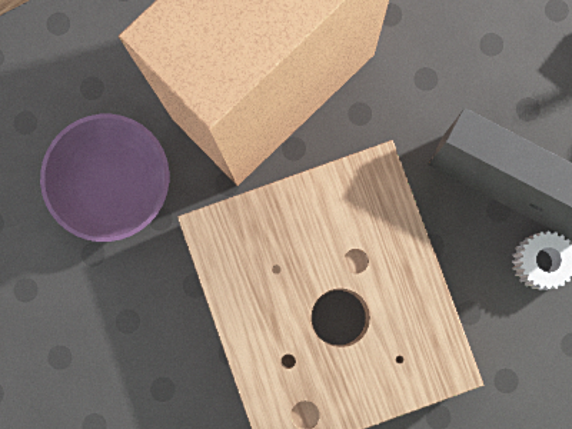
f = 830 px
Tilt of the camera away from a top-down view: 7 deg
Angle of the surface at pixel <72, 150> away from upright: 40 deg
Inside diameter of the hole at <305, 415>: 0.7 inches
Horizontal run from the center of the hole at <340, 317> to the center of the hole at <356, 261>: 1.5 inches
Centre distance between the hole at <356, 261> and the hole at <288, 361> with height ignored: 3.1 inches
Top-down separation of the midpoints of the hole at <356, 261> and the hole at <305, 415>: 4.1 inches
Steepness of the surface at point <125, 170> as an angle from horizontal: 0 deg
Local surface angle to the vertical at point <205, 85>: 90 deg
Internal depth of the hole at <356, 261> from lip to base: 0.2 inches
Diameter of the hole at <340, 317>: 1.5 inches
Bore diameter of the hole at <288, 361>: 0.4 inches
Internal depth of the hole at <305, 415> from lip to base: 0.3 inches
